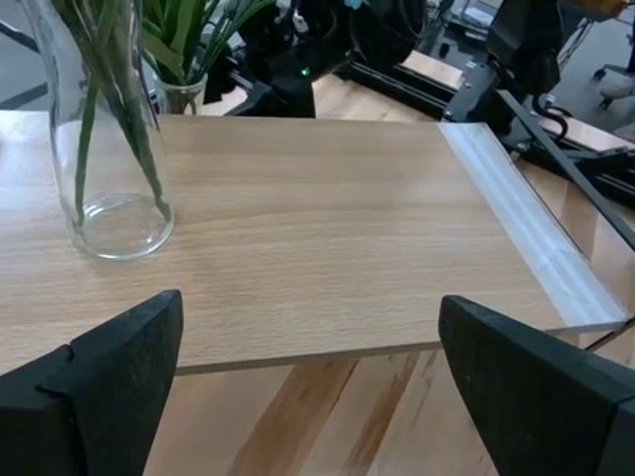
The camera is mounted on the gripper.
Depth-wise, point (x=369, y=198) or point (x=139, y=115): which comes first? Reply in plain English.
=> Comparing how far point (x=369, y=198) and point (x=139, y=115) are from the camera, the nearer is point (x=139, y=115).
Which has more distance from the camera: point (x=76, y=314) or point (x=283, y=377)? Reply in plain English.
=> Of point (x=283, y=377) and point (x=76, y=314), the camera is farther from point (x=283, y=377).
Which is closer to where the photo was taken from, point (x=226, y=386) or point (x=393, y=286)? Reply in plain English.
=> Depth-wise, of point (x=226, y=386) and point (x=393, y=286), the nearer is point (x=393, y=286).
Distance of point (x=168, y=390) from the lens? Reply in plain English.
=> Measured from the camera, point (x=168, y=390) is 9.3 cm away.
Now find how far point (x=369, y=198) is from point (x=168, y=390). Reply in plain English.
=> The direct distance between point (x=168, y=390) and point (x=369, y=198) works out to 22.7 cm.
